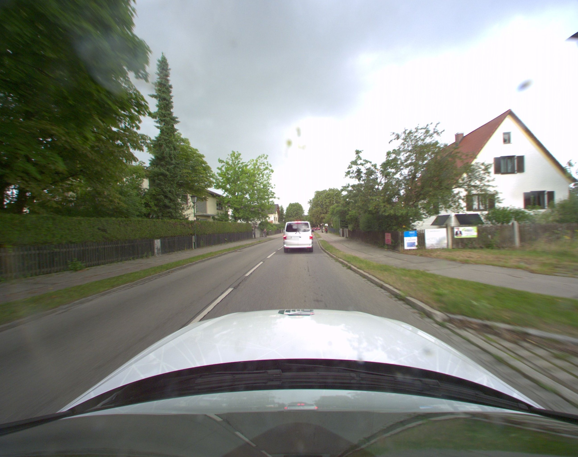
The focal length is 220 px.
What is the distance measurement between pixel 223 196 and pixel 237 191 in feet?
7.71

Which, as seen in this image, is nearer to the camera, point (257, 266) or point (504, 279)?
point (504, 279)

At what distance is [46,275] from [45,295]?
136 inches

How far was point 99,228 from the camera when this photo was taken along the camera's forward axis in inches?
383

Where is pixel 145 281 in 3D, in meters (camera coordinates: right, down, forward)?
(-4.94, 1.80, 7.23)

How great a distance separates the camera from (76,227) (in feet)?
28.5

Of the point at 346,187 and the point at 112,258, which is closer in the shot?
the point at 112,258

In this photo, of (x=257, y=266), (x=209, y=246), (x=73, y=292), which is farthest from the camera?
(x=209, y=246)

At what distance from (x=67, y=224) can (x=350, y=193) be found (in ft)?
44.2

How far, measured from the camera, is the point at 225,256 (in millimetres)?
13088

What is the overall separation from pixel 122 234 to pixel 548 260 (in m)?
16.7

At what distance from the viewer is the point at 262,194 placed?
2948cm

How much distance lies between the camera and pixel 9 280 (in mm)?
6700

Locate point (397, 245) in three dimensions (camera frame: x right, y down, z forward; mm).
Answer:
(5198, 881, 10747)

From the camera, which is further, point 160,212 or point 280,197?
point 280,197

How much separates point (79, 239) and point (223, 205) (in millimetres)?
20876

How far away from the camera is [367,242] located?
647 inches

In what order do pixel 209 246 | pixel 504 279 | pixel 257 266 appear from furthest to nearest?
pixel 209 246, pixel 257 266, pixel 504 279

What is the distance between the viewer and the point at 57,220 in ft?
26.5

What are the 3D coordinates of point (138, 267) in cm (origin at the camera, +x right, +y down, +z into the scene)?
(-675, 174, 944)

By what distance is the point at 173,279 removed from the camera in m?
7.16

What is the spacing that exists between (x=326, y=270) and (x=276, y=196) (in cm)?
2635

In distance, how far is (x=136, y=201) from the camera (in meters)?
13.4
